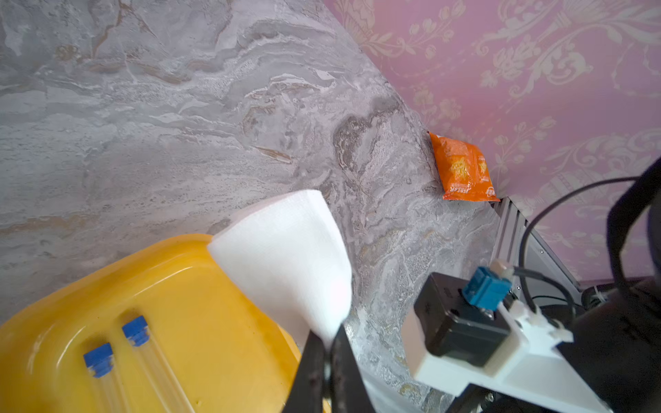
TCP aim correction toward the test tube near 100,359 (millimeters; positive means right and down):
-178, +95
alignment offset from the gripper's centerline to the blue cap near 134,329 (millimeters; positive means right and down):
-161, +87
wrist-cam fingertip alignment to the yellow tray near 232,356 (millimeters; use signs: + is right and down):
-92, +138
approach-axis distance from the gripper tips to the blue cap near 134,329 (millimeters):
66
